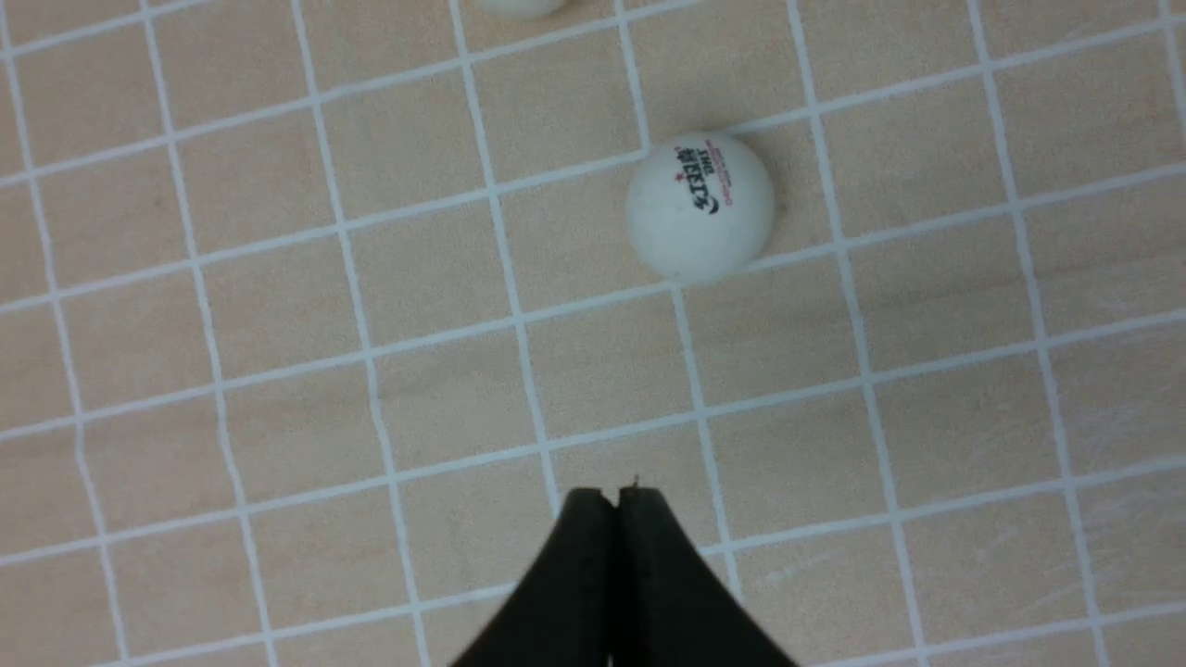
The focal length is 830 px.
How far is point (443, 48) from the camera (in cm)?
25.0
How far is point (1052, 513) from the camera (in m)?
0.234
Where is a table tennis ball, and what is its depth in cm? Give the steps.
Position in the image: (701, 188)
Endpoints: (700, 132), (700, 283)
Span in the image = 283 − 132 = 151 px
Actual span ≈ 3.8 cm
Depth = focal length × actual span ÷ span in the image = 830 × 3.8 ÷ 151 = 20.9 cm
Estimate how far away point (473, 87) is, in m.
0.249
